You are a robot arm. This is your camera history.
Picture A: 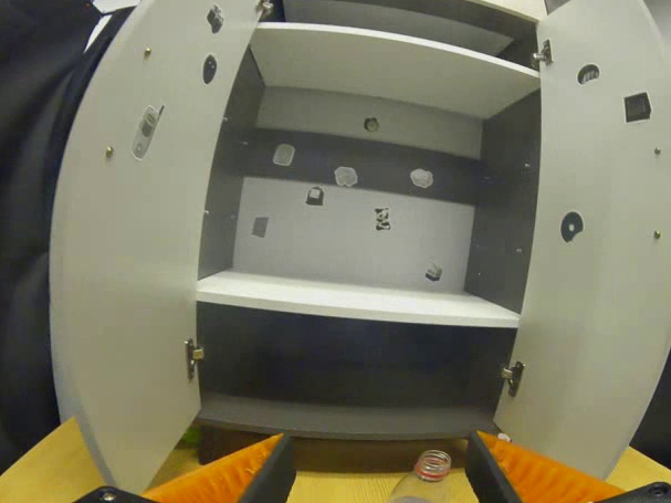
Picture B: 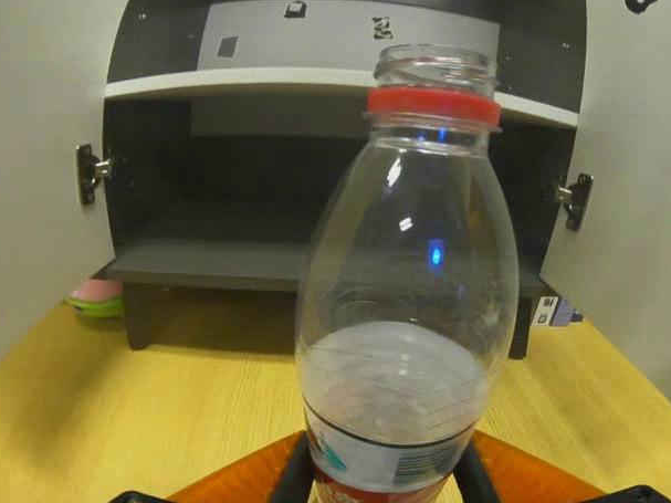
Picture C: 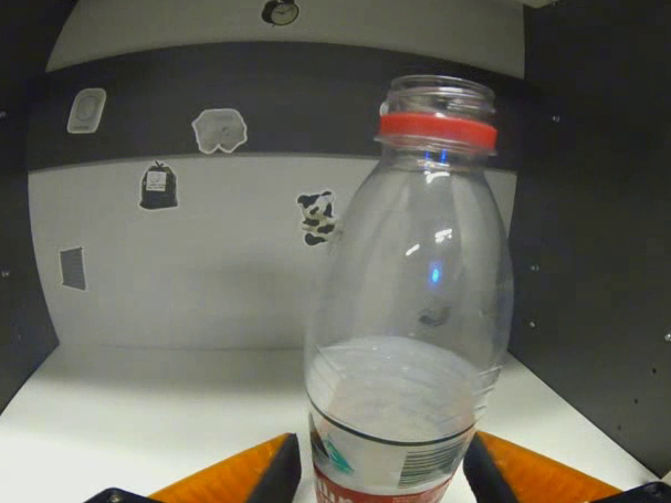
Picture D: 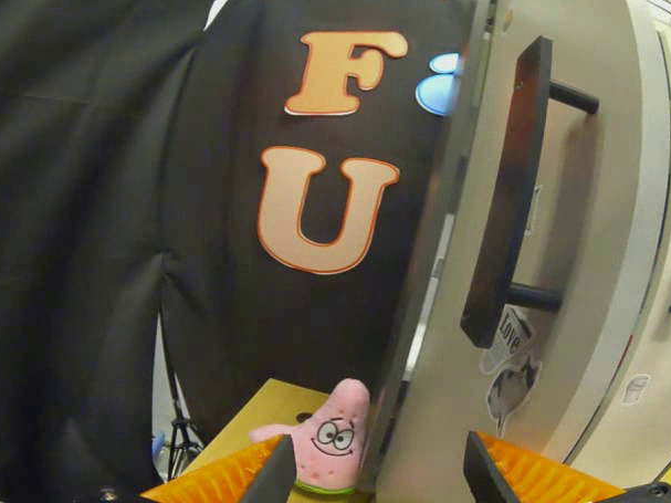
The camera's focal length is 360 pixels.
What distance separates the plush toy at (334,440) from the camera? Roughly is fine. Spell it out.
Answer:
Forty-four centimetres
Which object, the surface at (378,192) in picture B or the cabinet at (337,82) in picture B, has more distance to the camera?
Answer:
The cabinet at (337,82) in picture B
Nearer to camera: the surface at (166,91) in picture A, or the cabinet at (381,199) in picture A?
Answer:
The surface at (166,91) in picture A
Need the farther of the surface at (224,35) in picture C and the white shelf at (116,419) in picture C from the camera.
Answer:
The surface at (224,35) in picture C
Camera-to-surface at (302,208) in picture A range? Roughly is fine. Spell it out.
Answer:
Seventy-two centimetres
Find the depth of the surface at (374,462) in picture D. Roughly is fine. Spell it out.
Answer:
Thirty-nine centimetres
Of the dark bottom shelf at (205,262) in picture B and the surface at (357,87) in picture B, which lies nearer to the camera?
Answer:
The surface at (357,87) in picture B
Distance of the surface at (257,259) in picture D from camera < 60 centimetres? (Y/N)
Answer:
N
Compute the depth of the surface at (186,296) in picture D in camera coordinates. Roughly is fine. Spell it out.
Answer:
Eighty-four centimetres
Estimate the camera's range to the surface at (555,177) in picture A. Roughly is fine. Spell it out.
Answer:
Forty-two centimetres
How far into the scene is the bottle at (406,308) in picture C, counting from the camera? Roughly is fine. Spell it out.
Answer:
Nine centimetres
